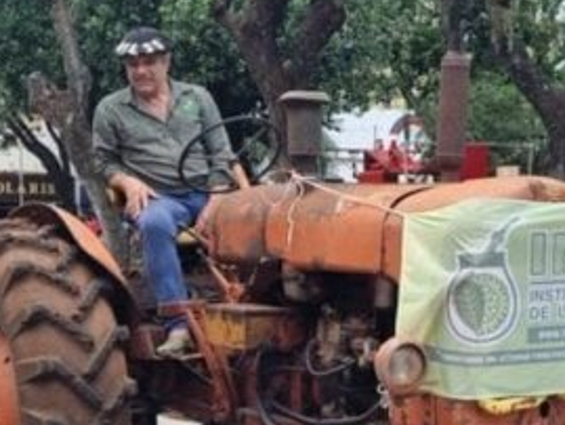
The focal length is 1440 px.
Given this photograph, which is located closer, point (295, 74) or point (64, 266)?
point (64, 266)

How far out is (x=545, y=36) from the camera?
98.9 feet

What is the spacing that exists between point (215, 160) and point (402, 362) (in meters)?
2.33

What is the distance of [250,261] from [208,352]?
47 centimetres

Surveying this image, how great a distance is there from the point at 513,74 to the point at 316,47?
2.05 metres

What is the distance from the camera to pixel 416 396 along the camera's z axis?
477 centimetres

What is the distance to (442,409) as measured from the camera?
472cm

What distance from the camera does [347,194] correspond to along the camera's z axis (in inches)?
206

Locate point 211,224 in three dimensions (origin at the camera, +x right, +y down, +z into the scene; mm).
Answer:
(-298, 48, 6003)

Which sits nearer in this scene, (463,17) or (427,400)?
(427,400)

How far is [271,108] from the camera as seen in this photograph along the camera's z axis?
13575 millimetres

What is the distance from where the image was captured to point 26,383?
5.81 metres

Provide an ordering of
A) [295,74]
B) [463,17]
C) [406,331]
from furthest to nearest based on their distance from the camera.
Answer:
[463,17] → [295,74] → [406,331]

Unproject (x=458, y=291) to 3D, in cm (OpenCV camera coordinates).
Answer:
(57, 25, 465)

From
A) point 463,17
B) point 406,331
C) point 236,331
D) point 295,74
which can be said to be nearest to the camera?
point 406,331

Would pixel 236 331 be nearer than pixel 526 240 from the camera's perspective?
No

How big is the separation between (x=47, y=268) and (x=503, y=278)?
2.25m

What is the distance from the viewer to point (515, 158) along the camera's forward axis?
96.4ft

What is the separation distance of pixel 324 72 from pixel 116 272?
20143 millimetres

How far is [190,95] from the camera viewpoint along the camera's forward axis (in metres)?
6.84

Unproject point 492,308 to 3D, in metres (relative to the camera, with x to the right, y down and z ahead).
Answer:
(0.68, 0.31, 4.69)

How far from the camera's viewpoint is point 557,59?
31.2 metres

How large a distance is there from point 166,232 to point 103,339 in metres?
0.53
